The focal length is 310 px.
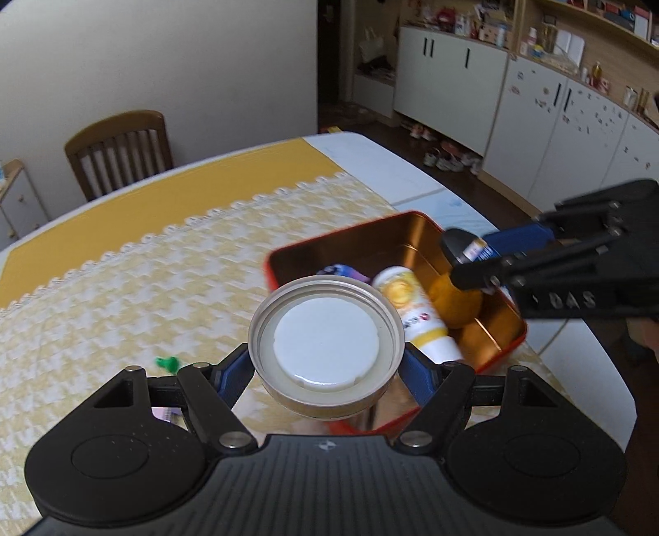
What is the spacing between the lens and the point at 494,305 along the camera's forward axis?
0.262 m

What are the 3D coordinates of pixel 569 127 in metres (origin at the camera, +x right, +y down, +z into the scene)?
(1.351, -0.824, 1.165)

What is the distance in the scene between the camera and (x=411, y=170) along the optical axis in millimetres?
514

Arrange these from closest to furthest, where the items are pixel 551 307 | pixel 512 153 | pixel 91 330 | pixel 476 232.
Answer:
pixel 551 307, pixel 91 330, pixel 476 232, pixel 512 153

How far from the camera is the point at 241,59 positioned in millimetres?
941

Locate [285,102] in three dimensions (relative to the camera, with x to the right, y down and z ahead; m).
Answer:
(-0.177, -0.742, 1.172)

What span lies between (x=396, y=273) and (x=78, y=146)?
1170mm

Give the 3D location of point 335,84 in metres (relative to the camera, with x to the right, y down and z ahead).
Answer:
(0.092, -1.955, 2.732)

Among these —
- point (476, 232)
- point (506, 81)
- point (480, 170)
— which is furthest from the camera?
point (480, 170)

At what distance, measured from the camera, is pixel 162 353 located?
271 millimetres

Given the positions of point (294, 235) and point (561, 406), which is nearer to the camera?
point (561, 406)

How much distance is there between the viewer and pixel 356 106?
2.679m

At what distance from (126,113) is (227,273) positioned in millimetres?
890

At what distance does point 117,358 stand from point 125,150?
3.256ft

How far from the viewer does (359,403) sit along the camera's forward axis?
0.112 meters

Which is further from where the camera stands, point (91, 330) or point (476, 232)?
point (476, 232)

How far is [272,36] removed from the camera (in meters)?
0.923

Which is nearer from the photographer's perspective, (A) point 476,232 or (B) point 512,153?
(A) point 476,232

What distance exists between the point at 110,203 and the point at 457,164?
2.138m

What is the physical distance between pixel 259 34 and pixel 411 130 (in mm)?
1833

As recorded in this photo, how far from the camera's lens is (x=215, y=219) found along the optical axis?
408 millimetres

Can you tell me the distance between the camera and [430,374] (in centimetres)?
10.4

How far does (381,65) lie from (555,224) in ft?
10.055
